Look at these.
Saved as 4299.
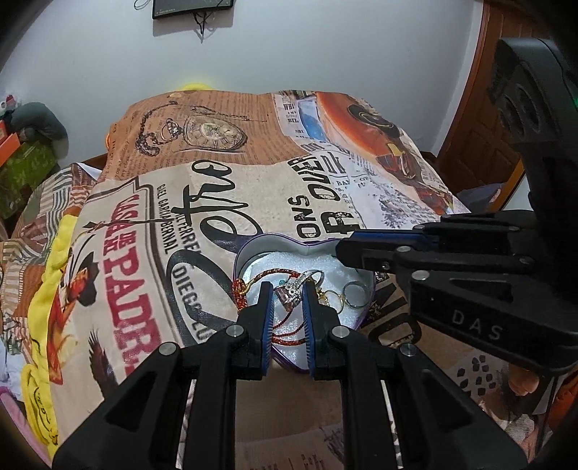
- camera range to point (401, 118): 145 centimeters
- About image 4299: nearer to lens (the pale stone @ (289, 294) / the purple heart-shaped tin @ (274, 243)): the pale stone
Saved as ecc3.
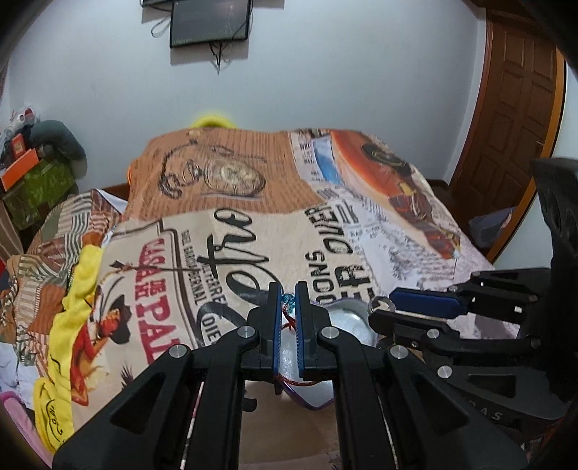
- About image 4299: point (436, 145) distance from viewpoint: 171 centimeters
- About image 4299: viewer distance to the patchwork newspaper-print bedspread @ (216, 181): 26 centimeters
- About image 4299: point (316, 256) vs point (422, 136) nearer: point (316, 256)
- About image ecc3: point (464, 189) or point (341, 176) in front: point (341, 176)
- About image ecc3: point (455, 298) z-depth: 10 centimeters
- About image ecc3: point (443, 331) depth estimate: 9 centimeters
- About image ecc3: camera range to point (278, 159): 56 centimeters
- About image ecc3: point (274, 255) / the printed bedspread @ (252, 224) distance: 7 centimeters
